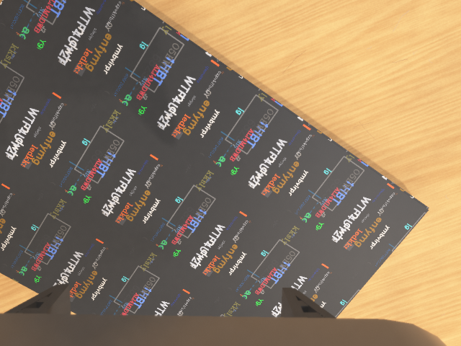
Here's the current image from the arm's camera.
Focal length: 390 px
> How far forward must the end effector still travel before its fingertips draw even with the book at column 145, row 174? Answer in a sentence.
The forward distance from the fingertips along the tool axis to the book at column 145, row 174 is 0.067 meters.
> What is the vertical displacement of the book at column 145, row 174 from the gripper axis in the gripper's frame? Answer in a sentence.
In the gripper's frame, the book at column 145, row 174 sits relative to its pointing line, up or down, at 0.031 meters up.
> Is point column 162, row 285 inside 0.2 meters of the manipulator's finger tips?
Yep
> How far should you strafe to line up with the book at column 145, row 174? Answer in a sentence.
The lateral move that lines the hand up with the book at column 145, row 174 is 0.020 meters left.
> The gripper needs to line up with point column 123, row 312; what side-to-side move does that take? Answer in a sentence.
The lateral offset of point column 123, row 312 from the gripper fingertips is 0.035 meters left.
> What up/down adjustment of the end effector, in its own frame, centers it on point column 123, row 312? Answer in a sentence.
To line the gripper up with point column 123, row 312 in its own frame, it must move 0.046 meters down.
